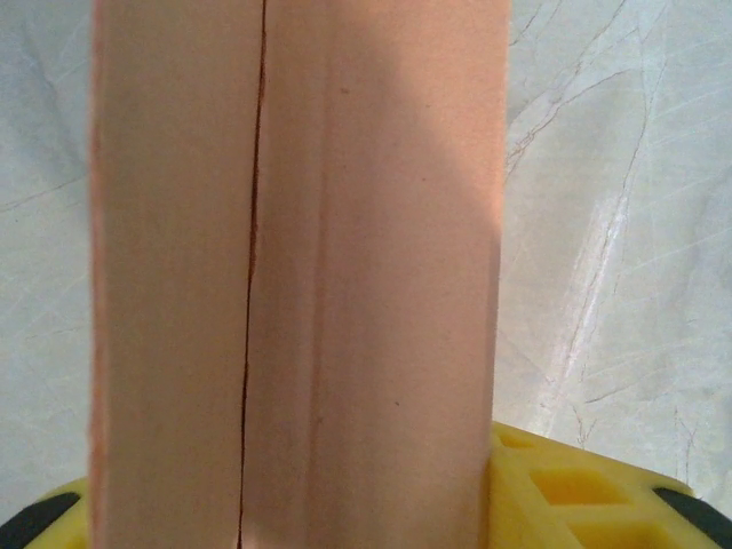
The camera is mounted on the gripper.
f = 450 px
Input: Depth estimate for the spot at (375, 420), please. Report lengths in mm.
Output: 66 millimetres
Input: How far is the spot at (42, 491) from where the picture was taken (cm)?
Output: 17.2 centimetres
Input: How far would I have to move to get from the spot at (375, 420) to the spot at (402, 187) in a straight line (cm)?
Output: 3.4 centimetres
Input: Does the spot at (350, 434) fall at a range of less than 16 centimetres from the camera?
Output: yes
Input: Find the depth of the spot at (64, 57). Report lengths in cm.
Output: 17.5 centimetres
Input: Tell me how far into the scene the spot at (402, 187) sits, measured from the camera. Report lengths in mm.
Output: 66 millimetres
